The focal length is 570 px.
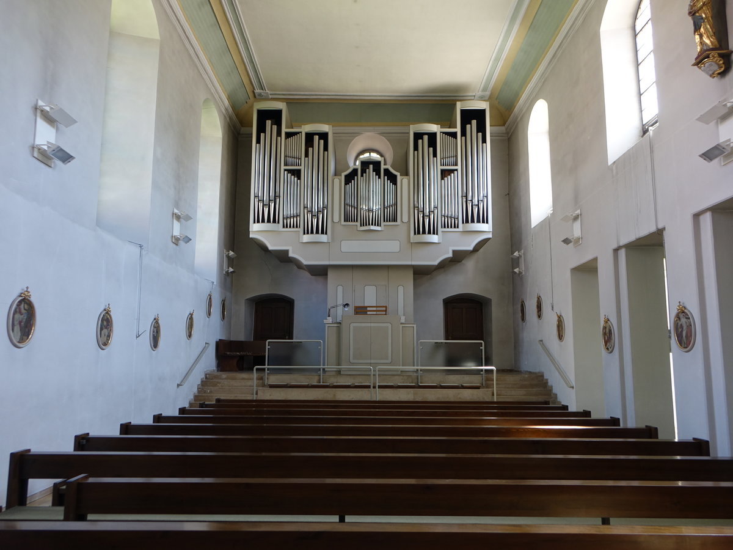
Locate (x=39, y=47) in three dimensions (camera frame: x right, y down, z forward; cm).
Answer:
(-326, -227, 572)

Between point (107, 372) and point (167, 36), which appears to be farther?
point (167, 36)

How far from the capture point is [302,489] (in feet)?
9.02

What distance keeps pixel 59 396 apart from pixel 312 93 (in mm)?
9785

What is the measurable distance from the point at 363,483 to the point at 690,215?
16.6 ft

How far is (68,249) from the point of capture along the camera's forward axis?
20.2 feet

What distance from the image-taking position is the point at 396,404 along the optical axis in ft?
24.7

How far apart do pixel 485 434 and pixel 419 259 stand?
7.94 metres

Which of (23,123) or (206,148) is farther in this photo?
(206,148)

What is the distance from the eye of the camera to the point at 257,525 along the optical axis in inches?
82.0

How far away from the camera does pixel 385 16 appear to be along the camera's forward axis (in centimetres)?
1054

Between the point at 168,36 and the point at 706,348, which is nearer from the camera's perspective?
the point at 706,348

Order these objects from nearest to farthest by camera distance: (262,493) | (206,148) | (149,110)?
(262,493) < (149,110) < (206,148)

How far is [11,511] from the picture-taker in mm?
3326

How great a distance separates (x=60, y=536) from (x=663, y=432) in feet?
24.8

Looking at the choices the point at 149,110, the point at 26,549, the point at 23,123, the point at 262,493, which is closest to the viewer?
the point at 26,549

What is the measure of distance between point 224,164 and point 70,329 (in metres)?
7.48

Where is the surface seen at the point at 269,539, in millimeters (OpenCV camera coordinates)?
(-340, 923, 2006)

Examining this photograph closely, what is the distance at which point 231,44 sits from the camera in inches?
447

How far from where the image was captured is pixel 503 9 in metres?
10.3

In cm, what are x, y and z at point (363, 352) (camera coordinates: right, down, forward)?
(-6, 164, 1213)

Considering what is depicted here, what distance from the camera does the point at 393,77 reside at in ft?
42.3

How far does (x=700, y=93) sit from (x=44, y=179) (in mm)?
6773
